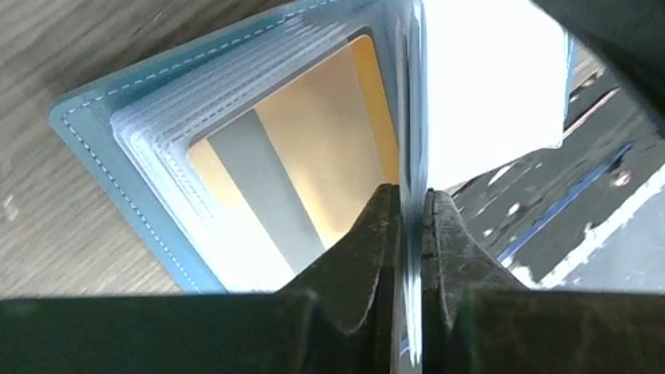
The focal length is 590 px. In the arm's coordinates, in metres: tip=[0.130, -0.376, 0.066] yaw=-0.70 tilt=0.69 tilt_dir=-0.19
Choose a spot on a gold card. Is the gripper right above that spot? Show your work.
Gold card: pixel (293, 165)
Spot straight below the gripper: (340, 136)
Offset right in the picture: about -0.015 m
Offset up in the picture: about -0.005 m
Picture right, in the arm's axes = (cos(yaw), sin(yaw)) = (cos(-0.70), sin(-0.70)) = (0.765, -0.644)
Picture up, in the arm's axes = (-sin(yaw), cos(yaw)) = (0.644, 0.765)
Move = offset right * picture right + offset up * picture up = -0.015 * (0.765, -0.644) + (-0.005) * (0.644, 0.765) = (-0.015, 0.006) m
Target = tip + move = (0.130, -0.376) + (-0.015, 0.006) = (0.115, -0.370) m
Length of the move = sqrt((-0.015)^2 + 0.006^2) = 0.016 m
Lined up (within 0.02 m)? 0.016 < 0.02, so yes
